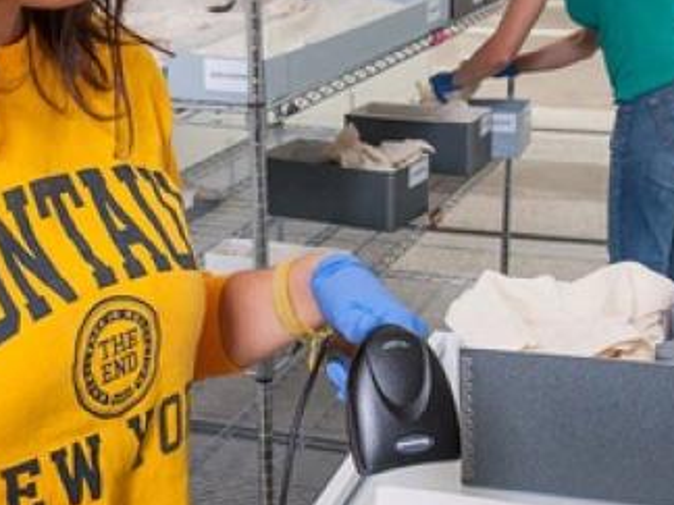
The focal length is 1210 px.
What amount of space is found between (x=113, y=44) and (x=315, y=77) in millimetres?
1360

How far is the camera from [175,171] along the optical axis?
1358mm

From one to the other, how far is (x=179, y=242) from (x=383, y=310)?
23cm

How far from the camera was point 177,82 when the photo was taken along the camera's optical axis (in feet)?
7.99

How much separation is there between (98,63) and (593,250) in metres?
4.05

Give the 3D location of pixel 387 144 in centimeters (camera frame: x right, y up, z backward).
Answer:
(15, 31, -344)

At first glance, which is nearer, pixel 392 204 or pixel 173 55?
pixel 173 55

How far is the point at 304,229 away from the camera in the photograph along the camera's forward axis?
4136mm

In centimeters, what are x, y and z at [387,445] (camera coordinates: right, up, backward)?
(4, -17, -107)

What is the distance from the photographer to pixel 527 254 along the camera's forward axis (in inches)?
197

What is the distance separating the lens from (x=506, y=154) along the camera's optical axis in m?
4.04

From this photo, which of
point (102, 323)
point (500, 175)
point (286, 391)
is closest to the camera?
point (102, 323)

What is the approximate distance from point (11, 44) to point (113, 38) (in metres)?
0.14

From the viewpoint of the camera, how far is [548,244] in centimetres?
511

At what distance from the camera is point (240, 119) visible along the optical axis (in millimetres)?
2504

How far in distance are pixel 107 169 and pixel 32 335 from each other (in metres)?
0.21

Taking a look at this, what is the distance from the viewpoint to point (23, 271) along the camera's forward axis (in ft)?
3.32

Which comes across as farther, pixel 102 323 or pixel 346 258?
pixel 346 258

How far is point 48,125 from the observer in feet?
3.66

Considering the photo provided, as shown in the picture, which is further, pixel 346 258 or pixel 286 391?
pixel 286 391

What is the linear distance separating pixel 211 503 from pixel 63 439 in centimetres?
216

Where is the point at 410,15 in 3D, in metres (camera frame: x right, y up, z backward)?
(0.18, 0.59, -2.98)

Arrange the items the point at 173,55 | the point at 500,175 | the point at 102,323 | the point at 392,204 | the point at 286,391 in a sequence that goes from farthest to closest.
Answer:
1. the point at 500,175
2. the point at 286,391
3. the point at 392,204
4. the point at 173,55
5. the point at 102,323
